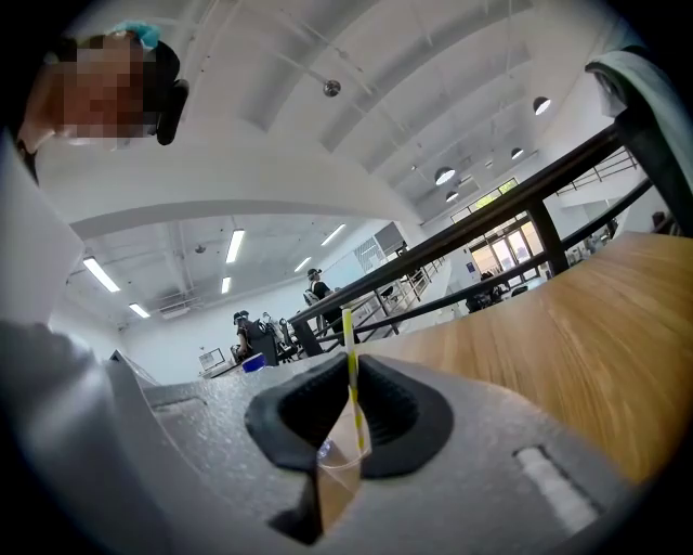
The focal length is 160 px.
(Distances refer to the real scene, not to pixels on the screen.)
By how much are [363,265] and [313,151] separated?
353.0 centimetres

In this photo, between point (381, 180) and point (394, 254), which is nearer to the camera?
point (381, 180)

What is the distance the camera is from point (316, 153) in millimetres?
2549

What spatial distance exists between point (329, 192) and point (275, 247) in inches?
123.57

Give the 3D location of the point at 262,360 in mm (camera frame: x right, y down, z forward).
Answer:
(-141, 139, 230)

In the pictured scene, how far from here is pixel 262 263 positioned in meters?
5.07

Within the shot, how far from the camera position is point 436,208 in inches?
221.76

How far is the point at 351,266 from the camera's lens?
5.37m

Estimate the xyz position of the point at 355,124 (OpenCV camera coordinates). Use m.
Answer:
(0.118, -2.852, 2.467)

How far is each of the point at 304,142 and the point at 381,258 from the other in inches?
147.94

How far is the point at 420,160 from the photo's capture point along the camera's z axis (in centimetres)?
407.1

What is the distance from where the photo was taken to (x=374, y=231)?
5.28m

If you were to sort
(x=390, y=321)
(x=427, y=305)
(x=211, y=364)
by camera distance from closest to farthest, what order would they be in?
(x=427, y=305) < (x=390, y=321) < (x=211, y=364)

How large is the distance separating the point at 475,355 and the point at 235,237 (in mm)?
3519

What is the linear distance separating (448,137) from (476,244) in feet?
13.54

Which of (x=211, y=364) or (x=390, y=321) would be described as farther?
(x=211, y=364)

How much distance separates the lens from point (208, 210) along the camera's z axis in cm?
117.0

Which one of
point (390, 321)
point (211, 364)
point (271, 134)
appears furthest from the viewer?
point (211, 364)

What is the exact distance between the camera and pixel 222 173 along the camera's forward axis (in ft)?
4.02

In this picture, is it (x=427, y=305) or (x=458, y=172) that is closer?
(x=427, y=305)

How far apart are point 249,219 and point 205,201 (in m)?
2.57

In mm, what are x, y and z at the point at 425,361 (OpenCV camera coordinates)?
(182, 209, 349)

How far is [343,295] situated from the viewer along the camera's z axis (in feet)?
2.81
